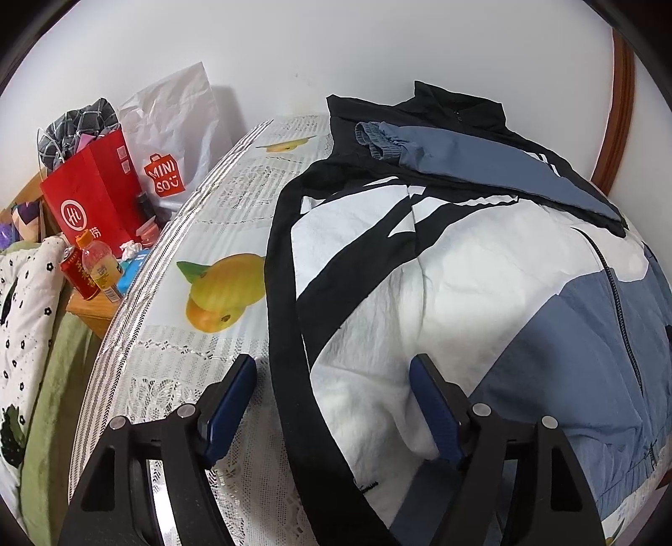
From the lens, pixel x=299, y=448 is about 8.5 cm away.
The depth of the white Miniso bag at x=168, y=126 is 33.0 cm.
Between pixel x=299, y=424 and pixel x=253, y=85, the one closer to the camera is pixel x=299, y=424.
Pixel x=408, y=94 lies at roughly 39.8 cm from the camera.
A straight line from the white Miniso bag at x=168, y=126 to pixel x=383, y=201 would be 43.9 cm long.
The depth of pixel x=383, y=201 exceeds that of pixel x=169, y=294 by 2.6 cm.
